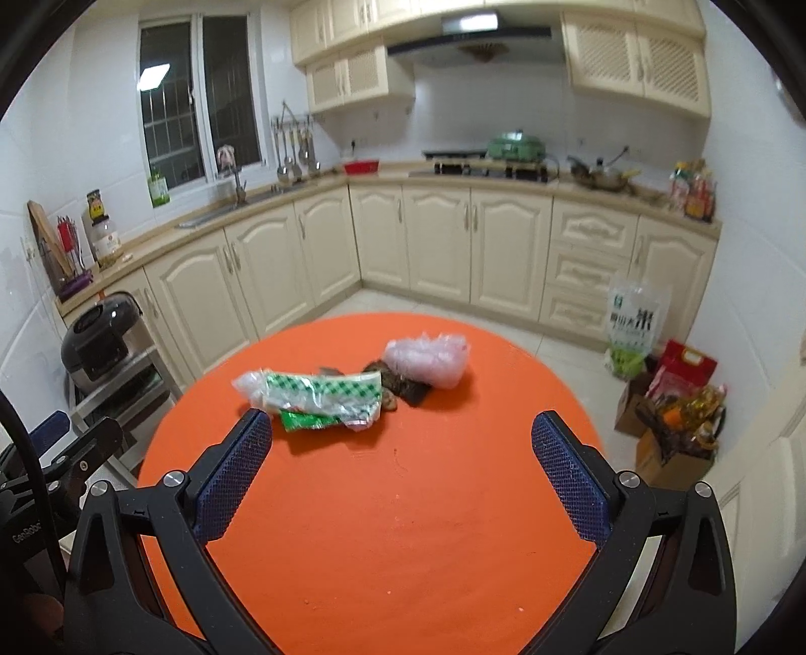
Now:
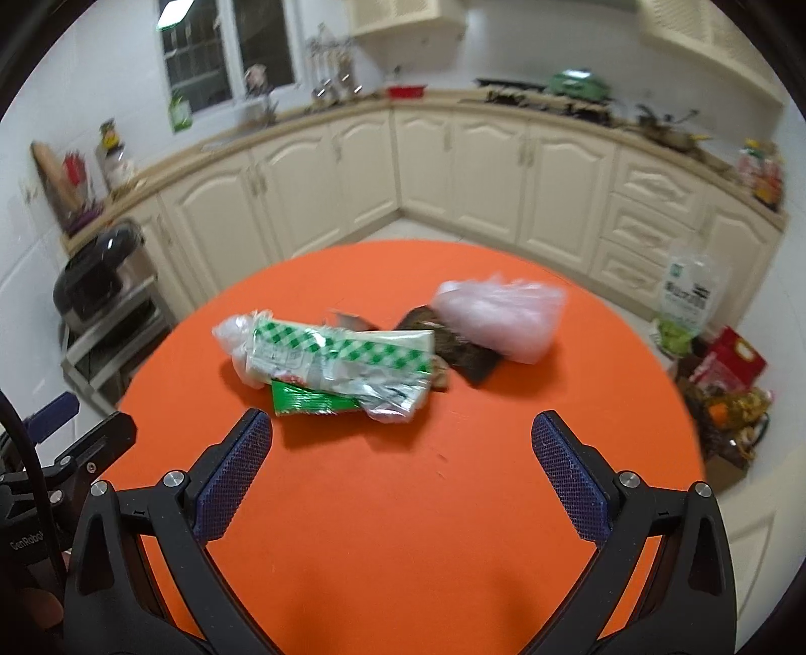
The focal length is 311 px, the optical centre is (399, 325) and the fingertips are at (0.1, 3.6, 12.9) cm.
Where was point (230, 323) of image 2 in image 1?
[247, 376]
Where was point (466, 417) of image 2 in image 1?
[410, 426]
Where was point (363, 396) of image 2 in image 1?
[341, 414]
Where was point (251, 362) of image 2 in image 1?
[266, 400]
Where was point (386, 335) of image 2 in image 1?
[352, 377]
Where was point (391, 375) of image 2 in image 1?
[358, 400]
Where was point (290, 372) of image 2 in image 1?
[293, 405]
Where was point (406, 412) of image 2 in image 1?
[368, 422]
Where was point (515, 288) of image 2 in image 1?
[436, 340]
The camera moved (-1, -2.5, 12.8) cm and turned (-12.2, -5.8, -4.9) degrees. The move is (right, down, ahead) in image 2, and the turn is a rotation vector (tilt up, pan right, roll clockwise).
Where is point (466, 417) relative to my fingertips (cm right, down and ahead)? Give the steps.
In image 1: (410, 426)
Lens distortion: small
With the camera's turn undone = (410, 426) rotated by (12.2, 5.8, 4.9) degrees = (435, 359)
Parallax in y = 359 - 417 = -58 px
Pixels from centre = 359 - 325 = 34 px
Depth = (focal length * move down - pixels from centre * move ahead) / parallax = (311 * (-2.5) - 34 * 12.8) / (-58) = (-777.5 - 435.2) / (-58) = -1212.7 / (-58) = 20.9 cm
Right of the camera ≈ 4.7 cm
Down from the camera ≈ 6.5 cm
Offset = (right, down, depth) - fingertips = (4.7, 6.5, 20.9) - (0.1, 3.6, 12.9) = (4.6, 2.9, 8.0) cm
Between the fingers? no
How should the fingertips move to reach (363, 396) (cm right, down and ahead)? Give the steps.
In image 1: (341, 414)
Lens distortion: too large to triangulate
Depth by eye ≈ 19.6 cm
Right of the camera = (x - centre x) * depth / focal length = (363 - 399) * 19.6 / 311 = -2.3 cm
Down from the camera = (y - centre y) * depth / focal length = (396 - 325) * 19.6 / 311 = 4.5 cm
Offset = (right, down, depth) - fingertips = (-2.3, 4.5, 19.6) - (0.1, 3.6, 12.9) = (-2.4, 0.9, 6.7) cm
Between the fingers? no
